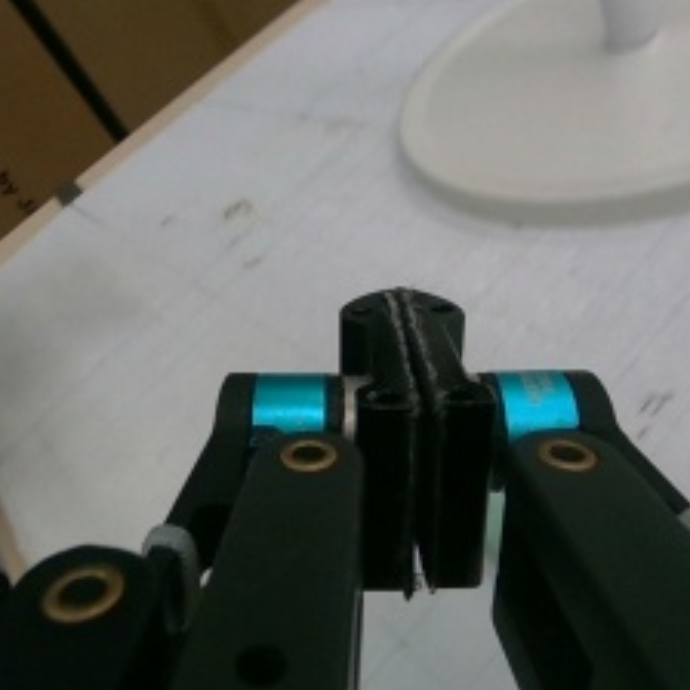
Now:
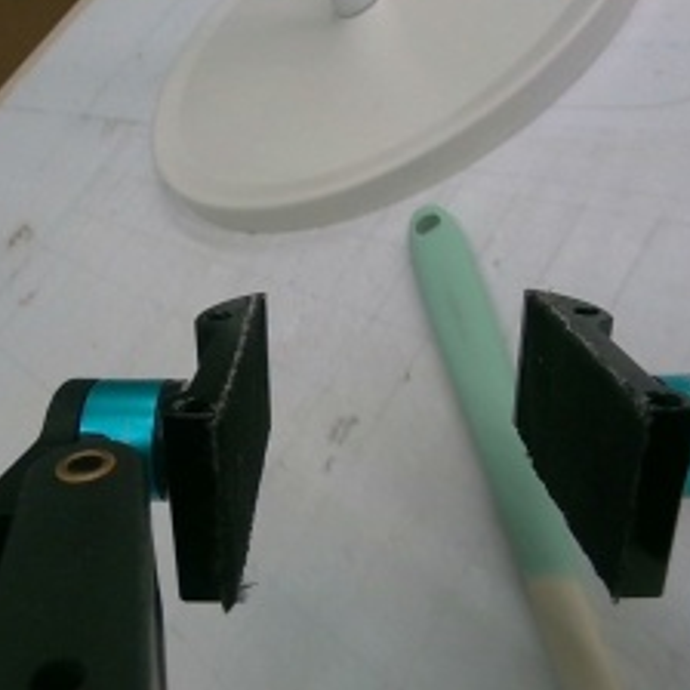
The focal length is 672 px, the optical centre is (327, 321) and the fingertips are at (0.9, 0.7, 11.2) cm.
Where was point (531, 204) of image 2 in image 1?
out of view
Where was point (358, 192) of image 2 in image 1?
[642, 201]
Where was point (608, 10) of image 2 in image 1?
out of view
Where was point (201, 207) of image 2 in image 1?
[458, 196]
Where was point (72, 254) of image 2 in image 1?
[302, 229]
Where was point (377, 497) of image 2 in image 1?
out of view
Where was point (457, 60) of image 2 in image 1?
out of view
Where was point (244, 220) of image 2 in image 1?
[511, 212]
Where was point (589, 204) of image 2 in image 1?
out of view
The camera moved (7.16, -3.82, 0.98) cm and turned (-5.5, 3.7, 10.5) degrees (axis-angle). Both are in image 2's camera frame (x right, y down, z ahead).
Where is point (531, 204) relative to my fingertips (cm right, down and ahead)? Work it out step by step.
In image 1: out of view, so can't triangulate
Depth: about 17.8 cm
Right of the camera = (x - centre x) * depth / focal length = (531 - 327) * 17.8 / 672 = 5.4 cm
Down from the camera = (y - centre y) * depth / focal length = (204 - 321) * 17.8 / 672 = -3.1 cm
From the fingertips = (right, down, depth) - fingertips = (5.4, -3.1, 17.8) - (0.9, 0.7, 11.2) = (4.5, -3.8, 6.6) cm
Between the fingers? no
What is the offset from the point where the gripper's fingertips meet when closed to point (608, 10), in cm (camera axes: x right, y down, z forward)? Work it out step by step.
In image 1: out of view, so can't triangulate
Depth: about 19.2 cm
Right of the camera = (x - centre x) * depth / focal length = (608 - 327) * 19.2 / 672 = 8.0 cm
Down from the camera = (y - centre y) * depth / focal length = (10 - 321) * 19.2 / 672 = -8.9 cm
From the fingertips = (right, down, depth) - fingertips = (8.0, -8.9, 19.2) - (0.9, 0.7, 11.2) = (7.1, -9.6, 8.0) cm
Between the fingers? no
